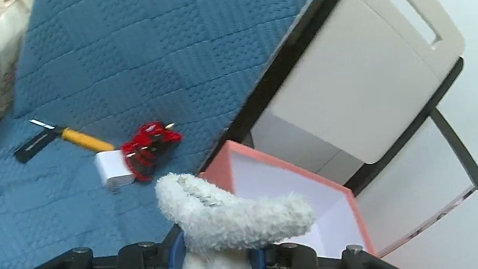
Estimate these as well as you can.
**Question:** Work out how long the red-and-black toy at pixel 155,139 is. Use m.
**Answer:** 0.092 metres

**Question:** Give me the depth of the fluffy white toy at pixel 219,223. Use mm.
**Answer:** 115 millimetres

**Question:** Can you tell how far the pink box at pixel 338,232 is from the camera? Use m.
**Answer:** 0.613 metres

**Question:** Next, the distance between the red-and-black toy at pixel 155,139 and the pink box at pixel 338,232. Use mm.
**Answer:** 434 millimetres

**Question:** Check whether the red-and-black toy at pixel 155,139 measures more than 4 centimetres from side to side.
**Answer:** yes

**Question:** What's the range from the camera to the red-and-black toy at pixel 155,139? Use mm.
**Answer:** 472 millimetres

